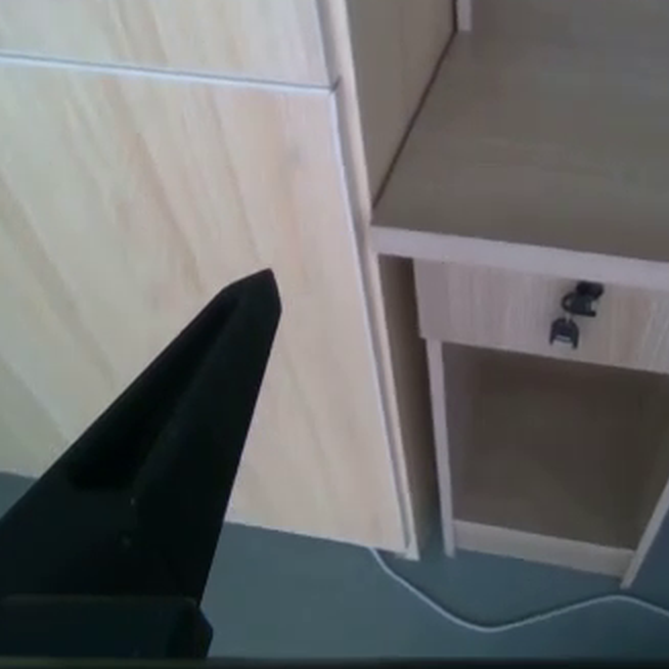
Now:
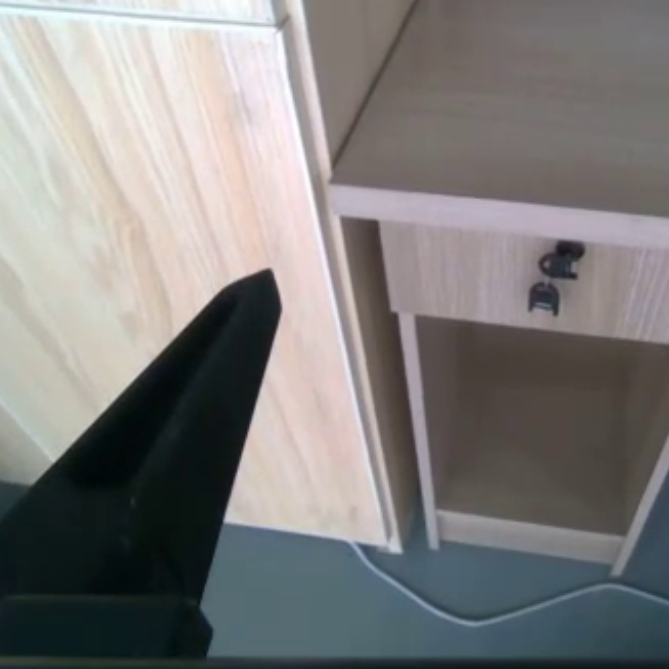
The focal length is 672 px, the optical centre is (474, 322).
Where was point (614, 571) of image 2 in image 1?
[624, 584]
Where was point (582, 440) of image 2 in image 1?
[594, 456]
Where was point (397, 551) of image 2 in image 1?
[415, 558]
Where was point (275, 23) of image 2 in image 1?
[329, 86]
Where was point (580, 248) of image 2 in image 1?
[599, 288]
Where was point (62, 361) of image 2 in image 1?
[109, 373]
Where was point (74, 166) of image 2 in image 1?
[136, 203]
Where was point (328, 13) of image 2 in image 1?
[374, 72]
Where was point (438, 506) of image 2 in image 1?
[456, 516]
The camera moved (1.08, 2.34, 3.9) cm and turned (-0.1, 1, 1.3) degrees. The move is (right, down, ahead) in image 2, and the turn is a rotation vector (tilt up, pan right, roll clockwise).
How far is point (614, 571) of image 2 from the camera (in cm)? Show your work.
Same point in image 1: (624, 584)
Lens distortion: small
With the camera's turn undone = (624, 584) rotated by (0.1, -1, -1.3) degrees = (617, 578)
Disparity in y = 578 - 571 = 7 px, too small to triangulate
Depth by eye ≈ 91.5 cm
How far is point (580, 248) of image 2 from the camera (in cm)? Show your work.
Same point in image 1: (599, 288)
Lens distortion: small
With the camera's turn undone = (599, 288) rotated by (0.1, -1, -1.3) degrees = (586, 284)
Disparity in y = 284 - 248 = 36 px
Pixels from centre = 284 - 322 = -38 px
Depth = (focal length · move down - pixels from centre · move ahead) / disparity = (672 · 2.34 - (-38) · 3.9) / 36 = (1572.48 - (-148.2)) / 36 = 1720.68 / 36 = 47.8 cm
